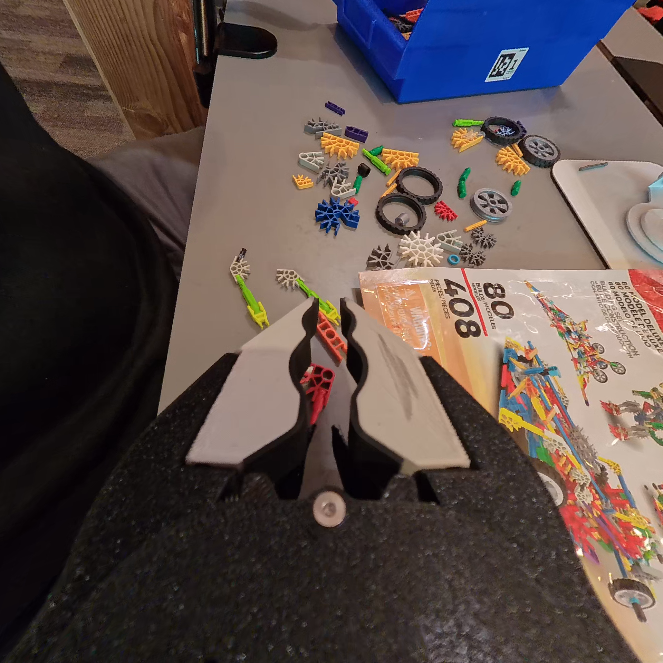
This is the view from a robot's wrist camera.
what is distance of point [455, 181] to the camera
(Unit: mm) Approx. 282mm
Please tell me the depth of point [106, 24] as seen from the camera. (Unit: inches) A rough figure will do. Approx. 20in
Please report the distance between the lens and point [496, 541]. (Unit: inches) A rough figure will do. Approx. 2in
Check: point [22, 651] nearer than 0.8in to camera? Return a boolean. False
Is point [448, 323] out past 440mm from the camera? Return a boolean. False
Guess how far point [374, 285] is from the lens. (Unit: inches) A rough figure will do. Approx. 8in
